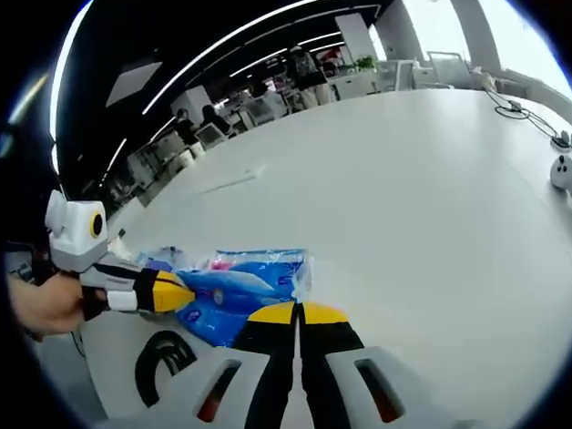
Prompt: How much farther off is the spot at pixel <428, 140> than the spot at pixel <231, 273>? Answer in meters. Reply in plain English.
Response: Roughly 0.081 meters farther from the camera.

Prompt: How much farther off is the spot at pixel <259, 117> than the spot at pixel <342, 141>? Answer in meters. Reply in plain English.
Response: Roughly 2.390 meters farther from the camera.

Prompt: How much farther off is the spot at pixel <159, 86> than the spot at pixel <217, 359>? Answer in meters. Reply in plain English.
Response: Roughly 3.045 meters farther from the camera.

